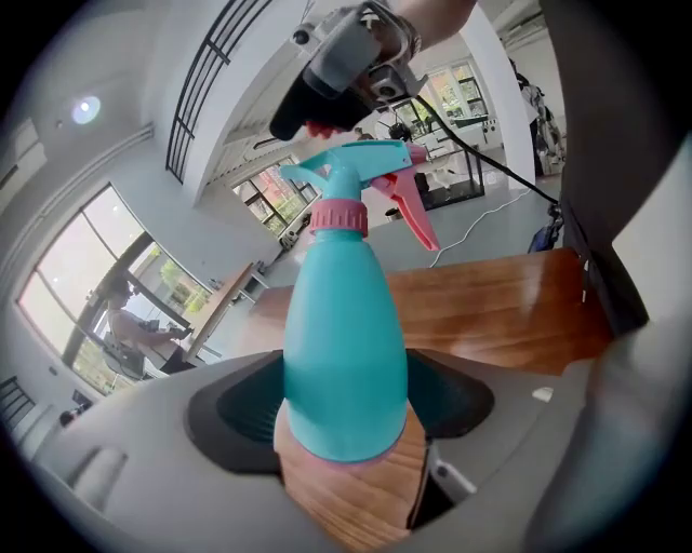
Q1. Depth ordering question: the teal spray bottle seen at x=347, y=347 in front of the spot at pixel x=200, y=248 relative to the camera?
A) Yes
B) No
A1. A)

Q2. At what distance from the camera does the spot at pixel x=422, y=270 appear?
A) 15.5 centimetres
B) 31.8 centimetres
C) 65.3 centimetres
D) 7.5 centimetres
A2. B)

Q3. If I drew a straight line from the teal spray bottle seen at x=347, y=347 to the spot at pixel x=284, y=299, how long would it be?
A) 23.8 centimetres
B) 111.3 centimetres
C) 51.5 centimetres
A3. C)

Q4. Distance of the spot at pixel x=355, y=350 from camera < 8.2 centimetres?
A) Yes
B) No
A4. A)

